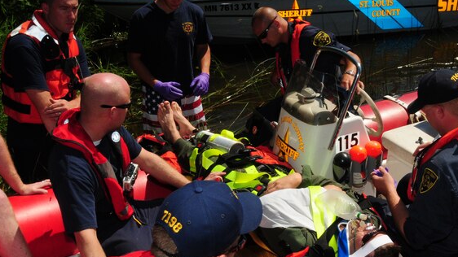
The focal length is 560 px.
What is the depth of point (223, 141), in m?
3.428
